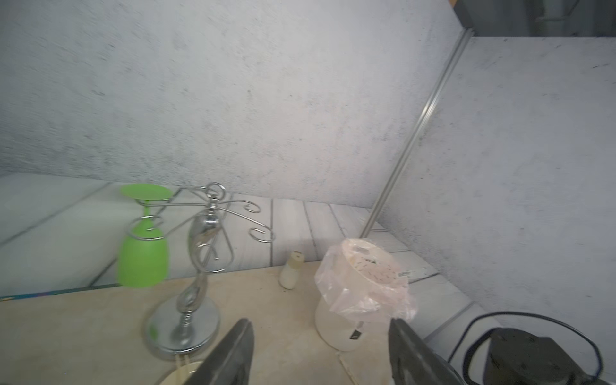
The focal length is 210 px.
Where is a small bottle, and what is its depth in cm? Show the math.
Pixel: (289, 274)
Endpoints: (284, 287), (298, 251)
Apparent size = √((298 − 284)² + (287 − 251)²) = 39 px
Physical size ≈ 11.9 cm
Distance = focal length × physical size / apparent size = 210 × 11.9 / 39 = 64.1 cm
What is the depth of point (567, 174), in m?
0.556
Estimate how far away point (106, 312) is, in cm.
45.5
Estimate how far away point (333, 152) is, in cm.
71.9
